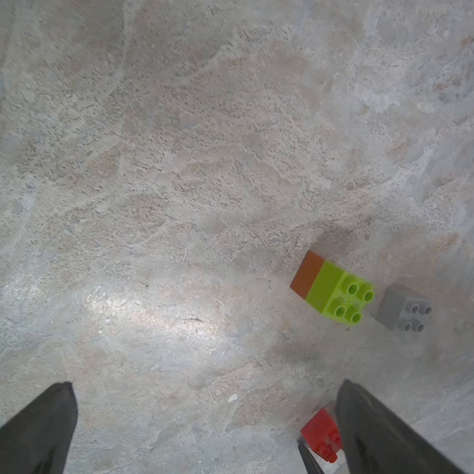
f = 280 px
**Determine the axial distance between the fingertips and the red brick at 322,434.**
9.1 cm

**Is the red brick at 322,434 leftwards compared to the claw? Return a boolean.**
False

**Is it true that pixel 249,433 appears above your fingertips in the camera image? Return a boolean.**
False

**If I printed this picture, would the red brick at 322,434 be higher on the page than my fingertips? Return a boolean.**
False

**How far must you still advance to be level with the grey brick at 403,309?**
12.6 cm

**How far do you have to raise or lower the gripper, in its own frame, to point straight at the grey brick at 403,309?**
Down by 7.6 cm

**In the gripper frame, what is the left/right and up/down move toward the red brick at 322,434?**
Right by 10.7 cm; down by 18.3 cm

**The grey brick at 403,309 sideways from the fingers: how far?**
Right by 16.9 cm

